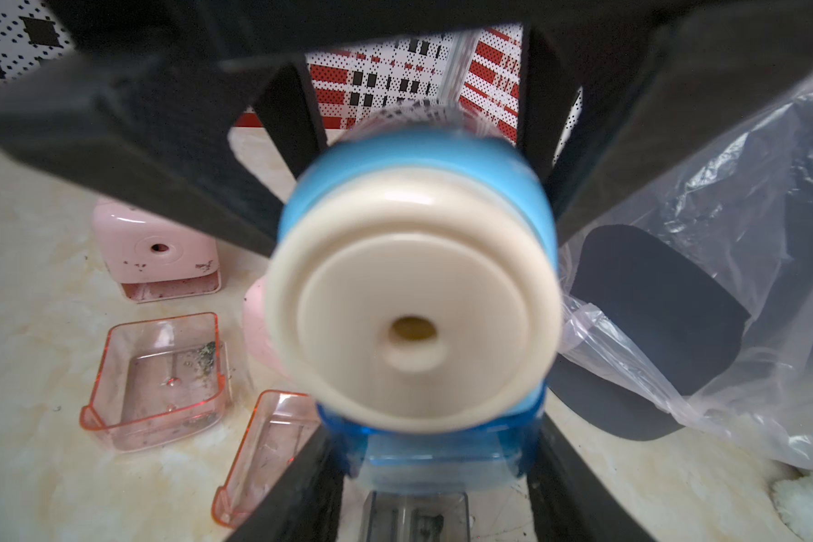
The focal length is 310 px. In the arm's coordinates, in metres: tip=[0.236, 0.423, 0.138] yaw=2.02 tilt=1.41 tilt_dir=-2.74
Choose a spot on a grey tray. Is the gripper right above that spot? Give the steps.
Grey tray: pixel (411, 516)
Going straight down, the gripper lands: below the picture
Offset right in the picture ≈ 0.026 m
Offset up in the picture ≈ 0.019 m
Picture right, in the arm's axes = (cos(yaw), sin(yaw)) = (cos(2.02), sin(2.02)) = (-0.434, 0.901)
Picture up, in the arm's axes = (-sin(yaw), cos(yaw)) = (-0.901, -0.434)
Move = offset right × picture right + offset up × picture up = 0.026 × (-0.434, 0.901) + 0.019 × (-0.901, -0.434) = (-0.028, 0.015) m
Goal = tip + move = (0.236, 0.423) + (-0.028, 0.015) = (0.208, 0.438) m
Distance to move = √((-0.028)² + 0.015²) = 0.032 m
Lined up (within 0.02 m)? 0.032 ≥ 0.02, so no
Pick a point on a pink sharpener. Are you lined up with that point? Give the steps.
Pink sharpener: pixel (156, 249)
Going straight down, the gripper lands: below the picture
Offset right in the picture ≈ -0.162 m
Offset up in the picture ≈ 0.108 m
Picture right, in the arm's axes = (cos(yaw), sin(yaw)) = (cos(2.02), sin(2.02)) = (-0.434, 0.901)
Picture up, in the arm's axes = (-sin(yaw), cos(yaw)) = (-0.901, -0.434)
Move = offset right × picture right + offset up × picture up = -0.162 × (-0.434, 0.901) + 0.108 × (-0.901, -0.434) = (-0.027, -0.193) m
Goal = tip + move = (0.236, 0.423) + (-0.027, -0.193) = (0.209, 0.230) m
Distance to move = √((-0.027)² + (-0.193)²) = 0.195 m
Lined up (within 0.02 m)? 0.195 ≥ 0.02, so no
